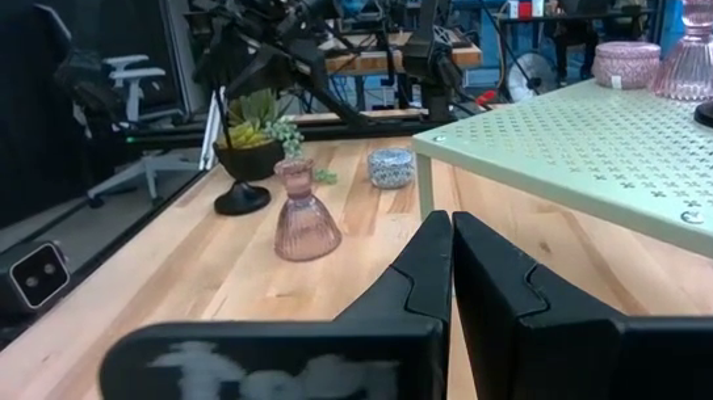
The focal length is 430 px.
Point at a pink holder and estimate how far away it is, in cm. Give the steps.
Position in the image: (625, 66)
Edge pixels: (626, 42), (626, 88)
Size in pixels = 88 - 42 = 46 px
Actual size ≈ 4.6 cm
Depth = focal length × actual size / size in pixels = 430 × 4.6 / 46 = 43.0 cm
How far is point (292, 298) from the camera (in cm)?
37.3
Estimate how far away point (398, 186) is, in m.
0.565
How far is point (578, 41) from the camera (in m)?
3.439
